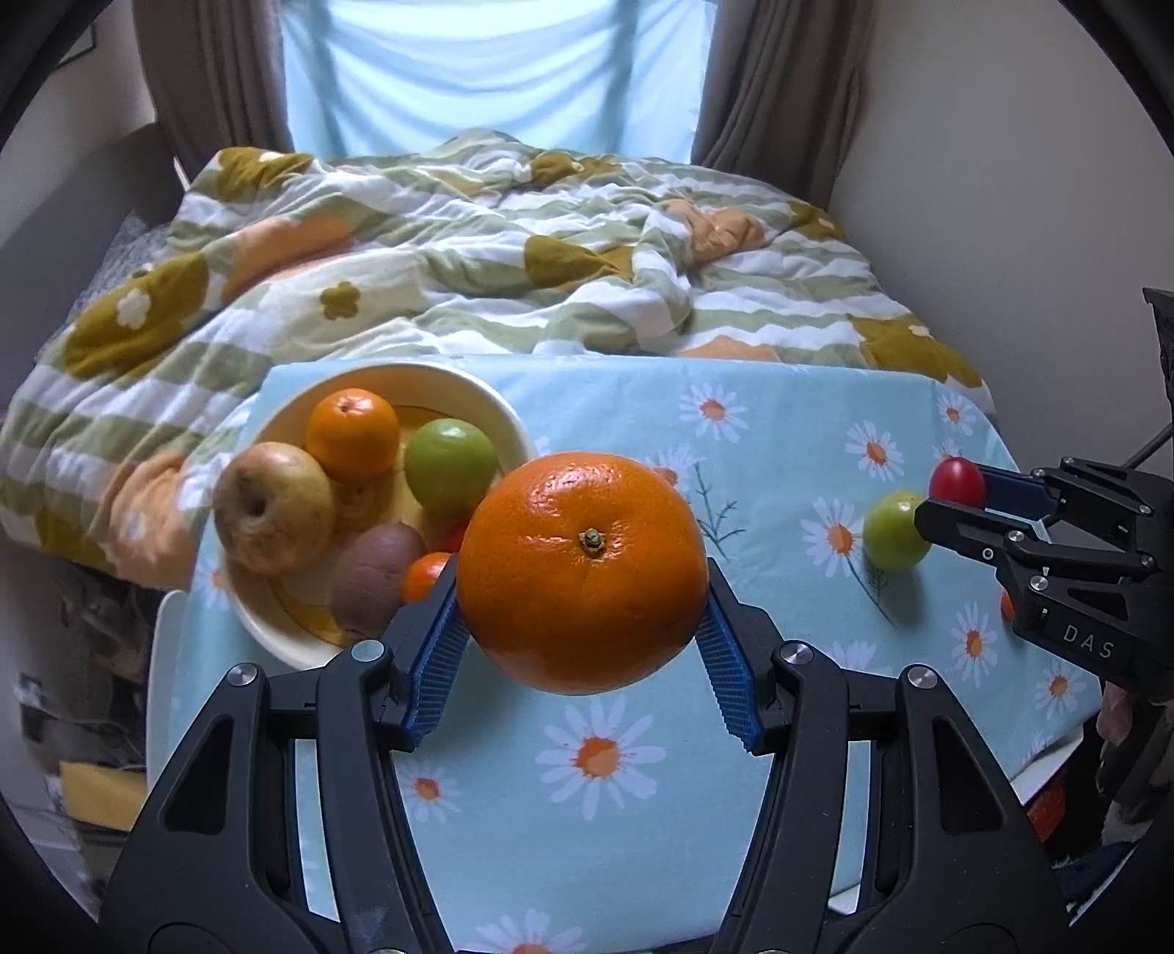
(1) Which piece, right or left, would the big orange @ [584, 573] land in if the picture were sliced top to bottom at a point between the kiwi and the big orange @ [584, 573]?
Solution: right
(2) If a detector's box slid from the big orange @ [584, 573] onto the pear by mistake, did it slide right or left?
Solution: left
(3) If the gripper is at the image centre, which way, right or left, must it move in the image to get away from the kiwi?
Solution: right
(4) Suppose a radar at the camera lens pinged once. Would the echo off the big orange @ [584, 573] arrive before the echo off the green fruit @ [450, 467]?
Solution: yes
